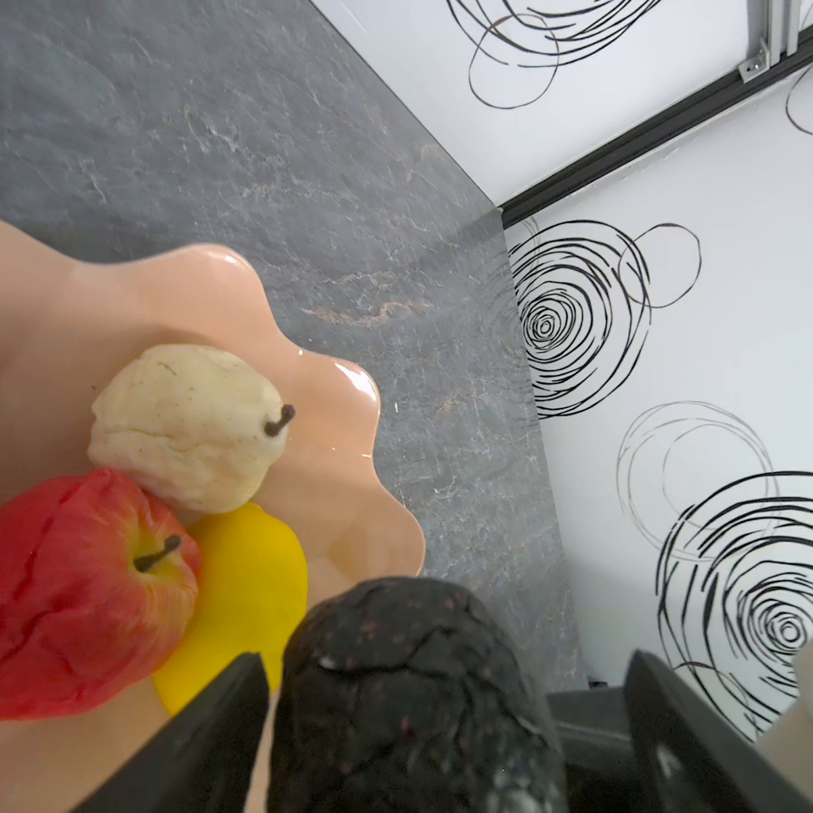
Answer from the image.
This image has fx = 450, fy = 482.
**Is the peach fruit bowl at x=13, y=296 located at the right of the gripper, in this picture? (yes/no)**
no

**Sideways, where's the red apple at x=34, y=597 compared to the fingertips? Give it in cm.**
Should be 11.0 cm left.

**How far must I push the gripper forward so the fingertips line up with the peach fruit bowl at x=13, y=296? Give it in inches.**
The peach fruit bowl at x=13, y=296: 3.8 in.

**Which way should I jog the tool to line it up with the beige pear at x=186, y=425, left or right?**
Going by the photo, left.

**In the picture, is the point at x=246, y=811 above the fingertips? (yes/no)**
No.

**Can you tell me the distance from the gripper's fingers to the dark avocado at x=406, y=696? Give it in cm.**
The dark avocado at x=406, y=696 is 2.7 cm away.

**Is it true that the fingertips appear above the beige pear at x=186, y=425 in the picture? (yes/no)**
No.

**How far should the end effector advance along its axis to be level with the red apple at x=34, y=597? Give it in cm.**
About 2.8 cm along the axis.

